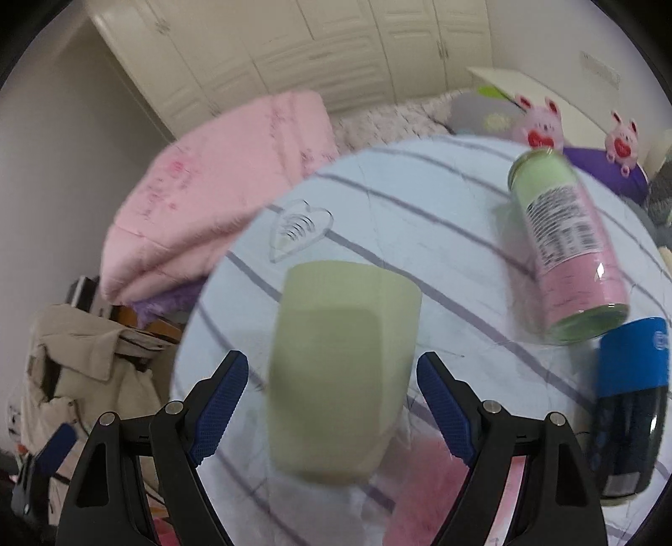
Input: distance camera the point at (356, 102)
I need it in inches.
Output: 55.6 inches
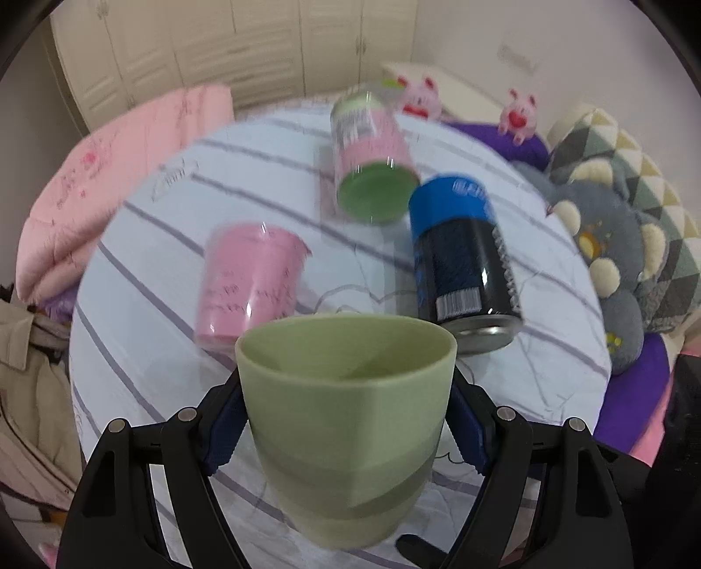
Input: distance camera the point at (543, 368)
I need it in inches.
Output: 6.3 inches
